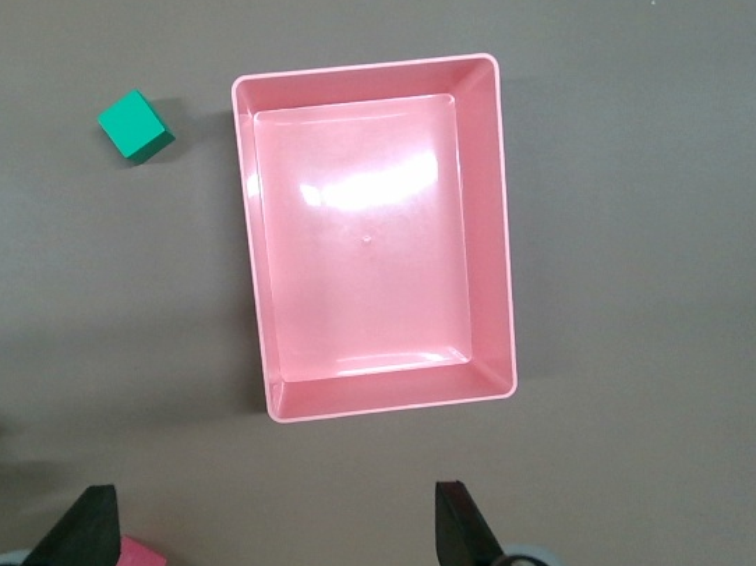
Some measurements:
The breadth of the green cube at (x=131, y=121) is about 0.05 m.
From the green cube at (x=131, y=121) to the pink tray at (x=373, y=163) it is 0.25 m.
